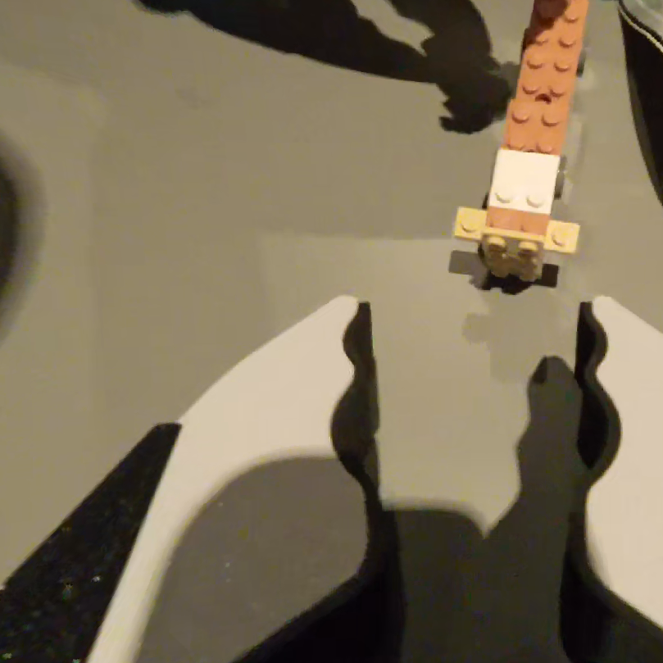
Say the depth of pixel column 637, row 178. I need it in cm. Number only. 19.8
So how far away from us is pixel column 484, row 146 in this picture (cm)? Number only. 21.6
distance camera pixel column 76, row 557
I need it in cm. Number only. 8.0
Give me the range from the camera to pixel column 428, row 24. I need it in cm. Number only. 25.0
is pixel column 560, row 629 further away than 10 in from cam no
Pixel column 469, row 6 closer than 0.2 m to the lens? no
